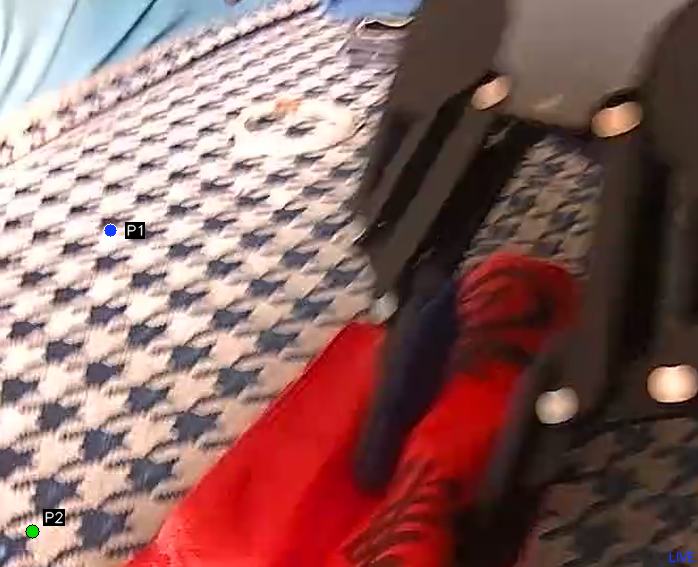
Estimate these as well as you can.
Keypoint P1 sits 0.391 m from the camera.
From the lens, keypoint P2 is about 0.244 m away.
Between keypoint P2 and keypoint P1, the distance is 0.185 m.
